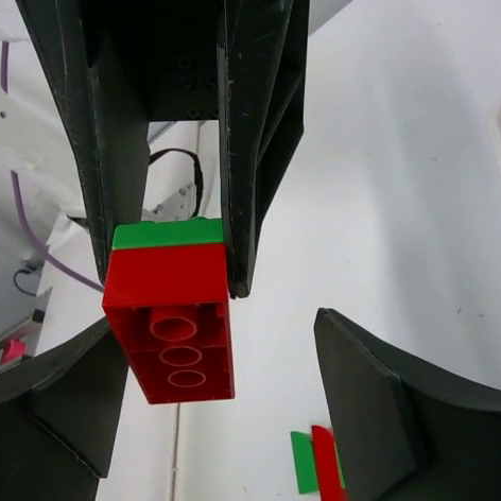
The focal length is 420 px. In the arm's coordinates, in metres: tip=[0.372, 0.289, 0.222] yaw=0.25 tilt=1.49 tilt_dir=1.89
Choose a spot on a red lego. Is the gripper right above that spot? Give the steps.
Red lego: at (165, 299)
Going straight down, the gripper lands at: (455, 426)
Gap right in the image: about 0.021 m, after correcting for the viewing angle (in raw pixels, the point is left of the landing spot)
Gap up in the image: about -0.017 m, after correcting for the viewing angle (in raw pixels, the point is above the landing spot)
Image right, in the arm's axes = (cos(yaw), sin(yaw)) = (cos(0.25), sin(0.25)) = (0.969, 0.247)
Image up, in the arm's axes = (-sin(yaw), cos(yaw)) = (-0.247, 0.969)
Move = gap right * image right + gap up * image up = 0.021 * (0.969, 0.247) + (-0.017) * (-0.247, 0.969) = (0.025, -0.011) m
Goal = tip + move = (0.372, 0.289) + (0.025, -0.011) = (0.397, 0.278) m
Distance to move = sqrt(0.025^2 + (-0.011)^2) = 0.027 m
Lined up (within 0.02 m)? 0.027 >= 0.02, so no
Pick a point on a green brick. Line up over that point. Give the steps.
Green brick: at (197, 230)
Going straight down, the gripper lands at: (455, 426)
Gap right in the image: about 0.024 m, after correcting for the viewing angle (in raw pixels, the point is left of the landing spot)
Gap up in the image: about 0.007 m
Image right, in the arm's axes = (cos(yaw), sin(yaw)) = (cos(0.25), sin(0.25)) = (0.969, 0.247)
Image up, in the arm's axes = (-sin(yaw), cos(yaw)) = (-0.247, 0.969)
Move = gap right * image right + gap up * image up = 0.024 * (0.969, 0.247) + 0.007 * (-0.247, 0.969) = (0.022, 0.013) m
Goal = tip + move = (0.372, 0.289) + (0.022, 0.013) = (0.394, 0.302) m
Distance to move = sqrt(0.022^2 + 0.013^2) = 0.026 m
Lined up before the move (within 0.02 m)? 0.026 >= 0.02, so no
